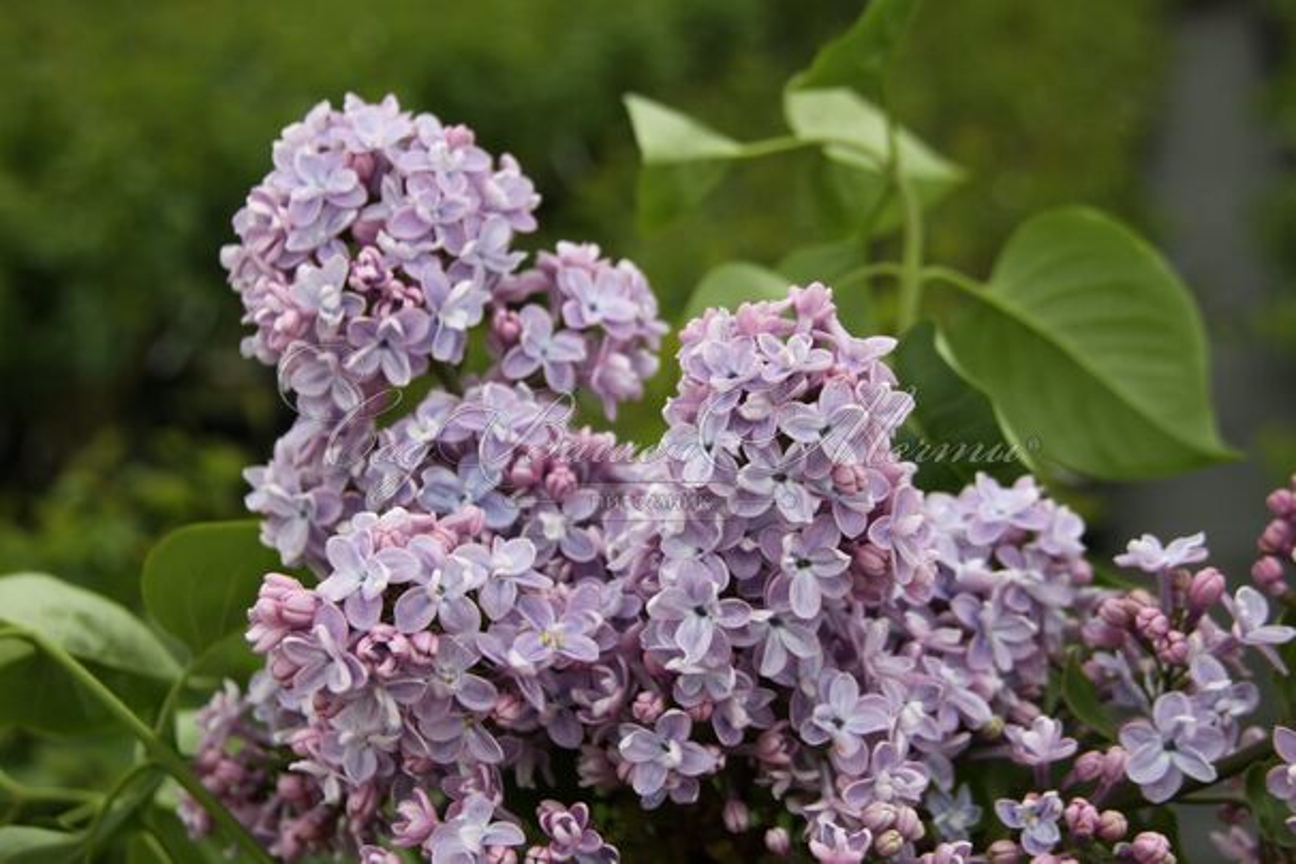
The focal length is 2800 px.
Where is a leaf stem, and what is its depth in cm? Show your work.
Pixel: (909, 236)
Edges: (888, 112), (912, 326)
Size in the image = √((912 - 888)² + (326 - 112)²) = 215 px
True size ≈ 5.1 cm
Distance = focal length · true size / size in the image = 2800 · 5.1 / 215 = 66.4 cm
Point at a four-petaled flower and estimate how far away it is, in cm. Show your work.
Pixel: (1170, 747)
Edges: (1138, 783), (1202, 715)
Size in the image = √((1202 - 1138)² + (783 - 715)²) = 93 px
True size ≈ 1.7 cm
Distance = focal length · true size / size in the image = 2800 · 1.7 / 93 = 51.2 cm
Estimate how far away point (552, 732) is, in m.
0.490
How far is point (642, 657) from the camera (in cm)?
48.7
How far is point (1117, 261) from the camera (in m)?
0.718
